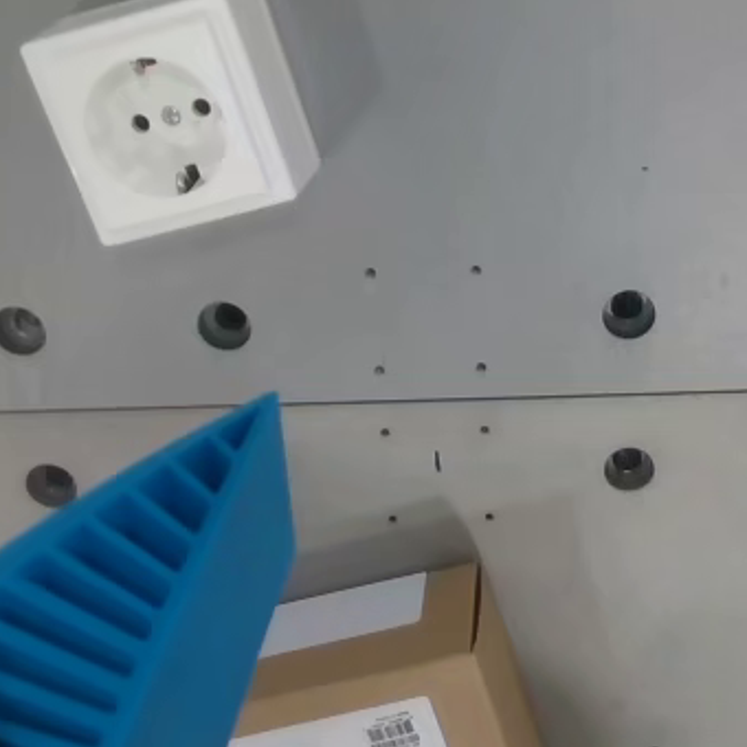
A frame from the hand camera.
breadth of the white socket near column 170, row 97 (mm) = 71
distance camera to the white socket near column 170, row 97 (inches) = 15.5
